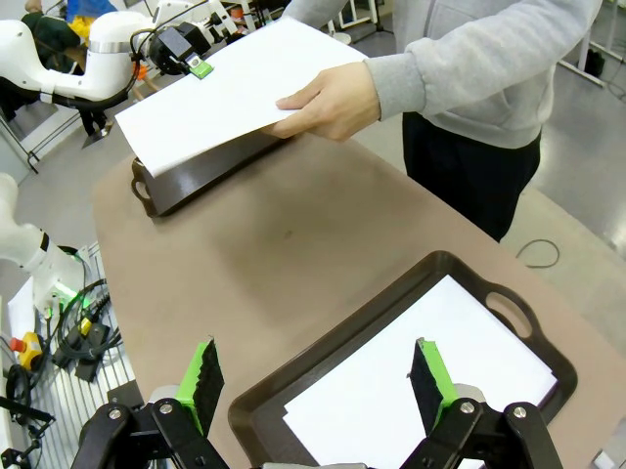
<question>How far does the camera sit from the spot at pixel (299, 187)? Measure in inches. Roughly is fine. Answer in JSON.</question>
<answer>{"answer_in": 27}</answer>
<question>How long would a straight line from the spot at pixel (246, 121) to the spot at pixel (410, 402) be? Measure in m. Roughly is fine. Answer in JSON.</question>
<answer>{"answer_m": 0.39}</answer>
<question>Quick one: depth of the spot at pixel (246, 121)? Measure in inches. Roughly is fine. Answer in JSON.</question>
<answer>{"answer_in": 15}</answer>
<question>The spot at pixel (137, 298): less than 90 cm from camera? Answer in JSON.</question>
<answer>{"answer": true}</answer>
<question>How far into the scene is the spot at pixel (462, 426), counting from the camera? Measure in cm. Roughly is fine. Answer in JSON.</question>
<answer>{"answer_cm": 8}</answer>
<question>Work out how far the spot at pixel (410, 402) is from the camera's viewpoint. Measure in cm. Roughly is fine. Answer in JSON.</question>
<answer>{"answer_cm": 40}</answer>
